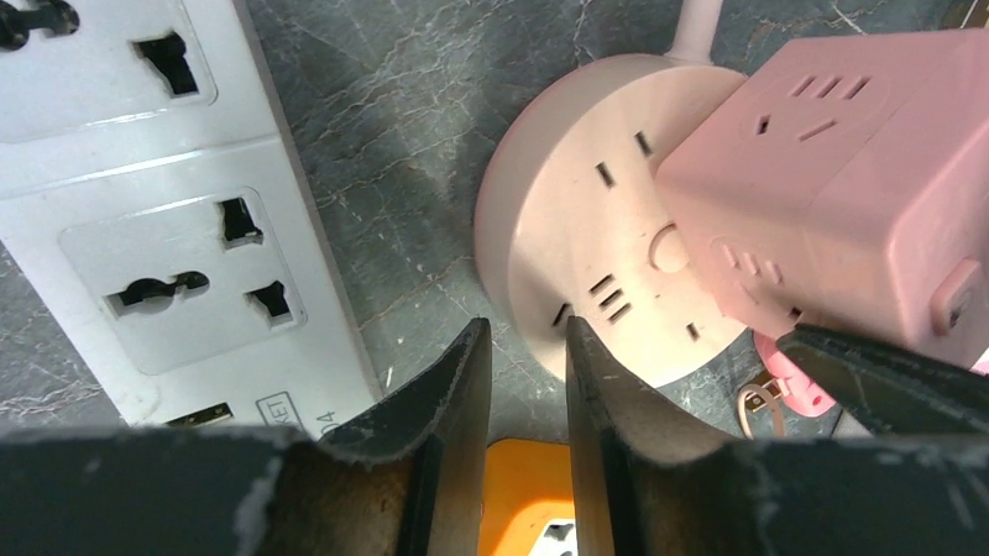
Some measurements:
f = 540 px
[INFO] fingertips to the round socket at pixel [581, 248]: 0.03 m
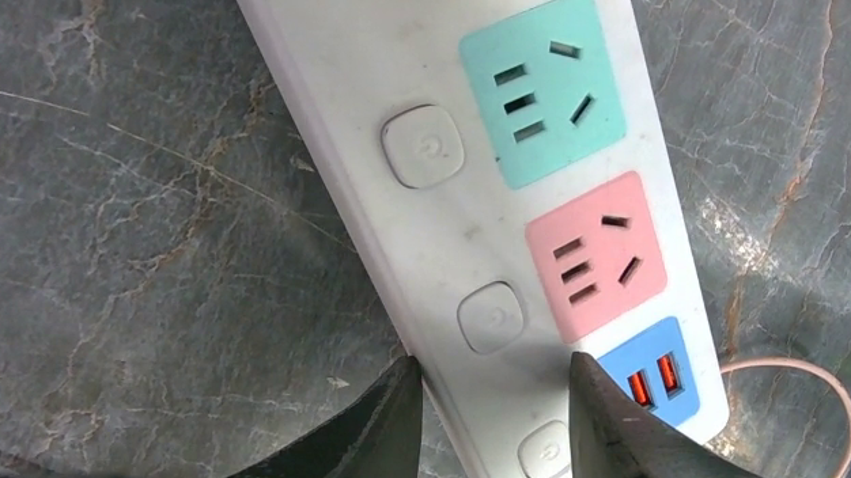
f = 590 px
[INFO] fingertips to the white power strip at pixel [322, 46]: 0.08 m
